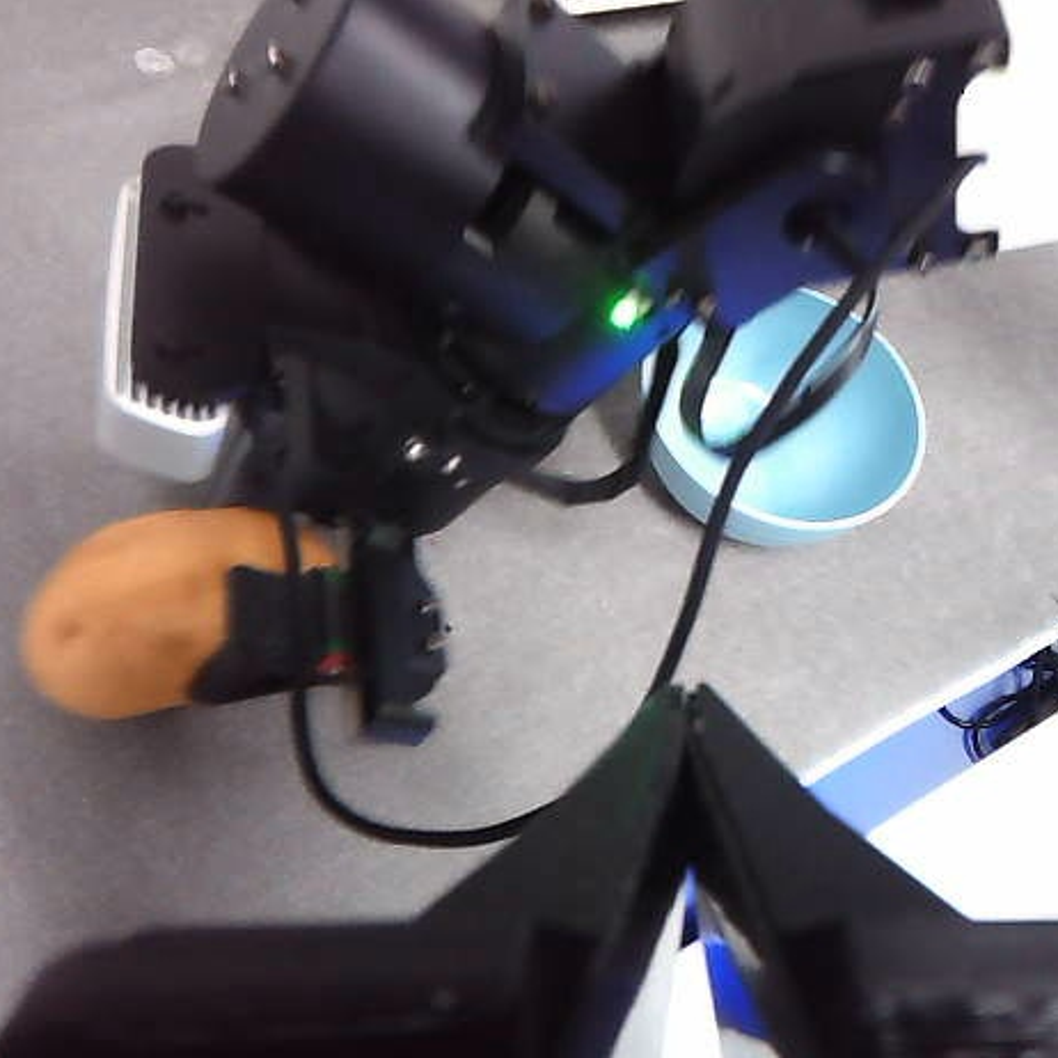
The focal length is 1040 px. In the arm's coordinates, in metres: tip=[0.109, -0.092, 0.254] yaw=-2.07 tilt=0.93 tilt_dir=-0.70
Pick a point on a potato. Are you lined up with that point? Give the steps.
Potato: at (127, 617)
Spot straight below the gripper: (492, 1007)
Gap right in the picture ≈ -0.121 m
Gap up in the picture ≈ 0.096 m
Picture right, in the arm's axes = (cos(yaw), sin(yaw)) = (cos(-2.07), sin(-2.07)) = (-0.479, -0.878)
Picture up, in the arm's axes = (-sin(yaw), cos(yaw)) = (0.878, -0.479)
Move = gap right × picture right + gap up × picture up = -0.121 × (-0.479, -0.878) + 0.096 × (0.878, -0.479) = (0.142, 0.060) m
New position = tip + move = (0.109, -0.092) + (0.142, 0.060) = (0.251, -0.032) m
Length of the move = √(0.142² + 0.060²) = 0.154 m
Lined up (within 0.02 m)? 0.154 ≥ 0.02, so no
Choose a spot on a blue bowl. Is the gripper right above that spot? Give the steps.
Blue bowl: at (848, 463)
Spot straight below the gripper: (492, 1007)
Gap right in the picture ≈ 0.130 m
Gap up in the picture ≈ 0.211 m
Picture right, in the arm's axes = (cos(yaw), sin(yaw)) = (cos(-2.07), sin(-2.07)) = (-0.479, -0.878)
Picture up, in the arm's axes = (-sin(yaw), cos(yaw)) = (0.878, -0.479)
Move = gap right × picture right + gap up × picture up = 0.130 × (-0.479, -0.878) + 0.211 × (0.878, -0.479) = (0.123, -0.215) m
New position = tip + move = (0.109, -0.092) + (0.123, -0.215) = (0.232, -0.307) m
Length of the move = √(0.123² + (-0.215)²) = 0.248 m
Lined up (within 0.02 m)? 0.248 ≥ 0.02, so no
